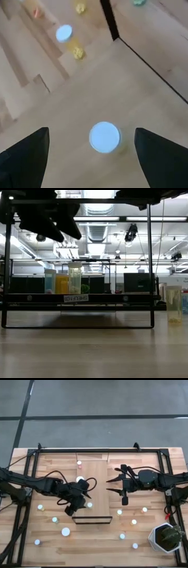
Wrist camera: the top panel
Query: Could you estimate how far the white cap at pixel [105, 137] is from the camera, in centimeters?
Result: 15.1 centimeters
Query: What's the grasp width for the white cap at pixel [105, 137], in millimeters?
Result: 27 millimeters
